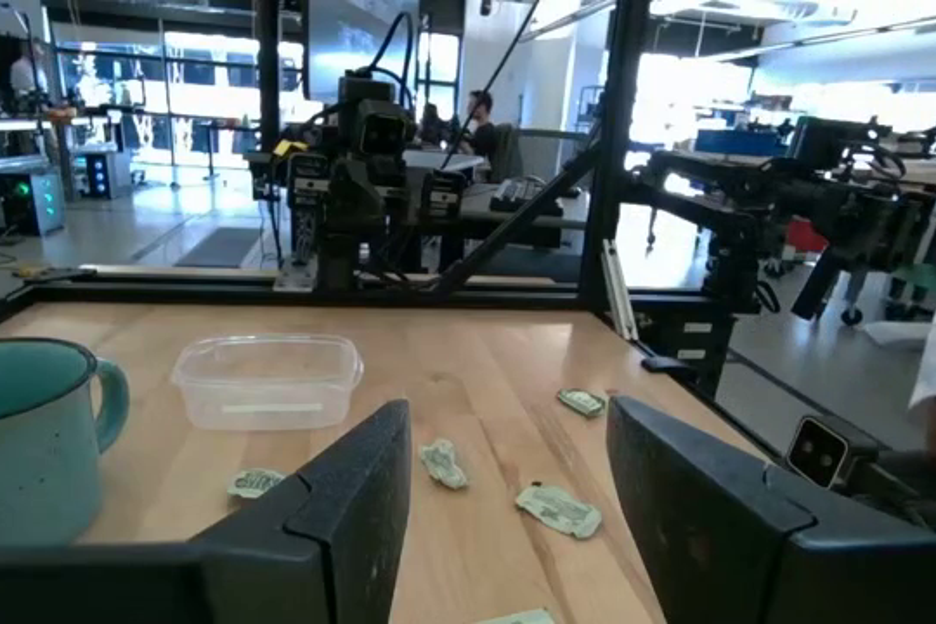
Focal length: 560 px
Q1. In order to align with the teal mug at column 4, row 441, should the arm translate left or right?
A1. Going by the photo, left.

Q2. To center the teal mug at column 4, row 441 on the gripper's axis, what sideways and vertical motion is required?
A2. Go 22.9 cm left and 9.3 cm down.

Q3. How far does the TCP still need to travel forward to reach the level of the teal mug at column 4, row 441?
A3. 13.5 cm in the pointing direction.

